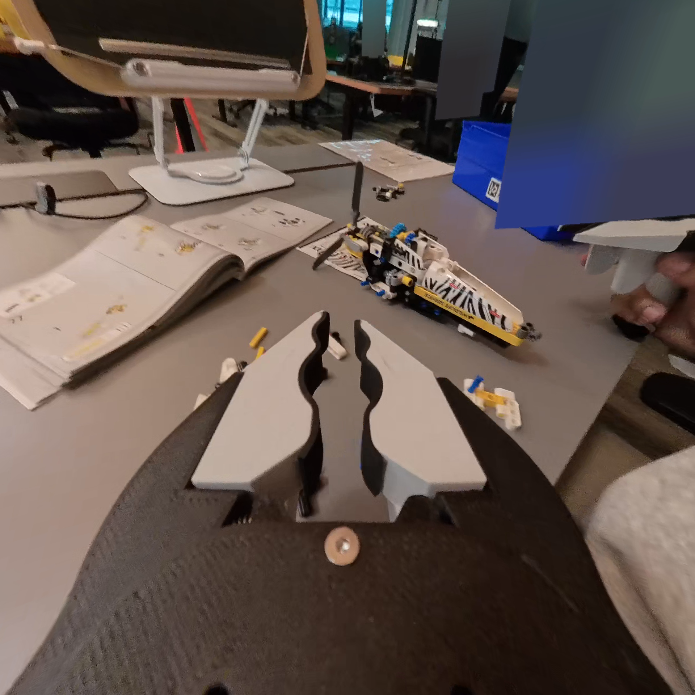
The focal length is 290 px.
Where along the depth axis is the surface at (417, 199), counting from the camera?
approx. 20.8 inches
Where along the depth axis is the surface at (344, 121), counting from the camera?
approx. 90.7 inches
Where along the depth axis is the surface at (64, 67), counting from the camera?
approx. 11.0 inches
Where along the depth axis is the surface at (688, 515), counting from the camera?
approx. 6.1 inches
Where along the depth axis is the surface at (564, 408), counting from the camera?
approx. 9.1 inches
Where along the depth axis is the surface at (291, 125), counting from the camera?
approx. 159.0 inches
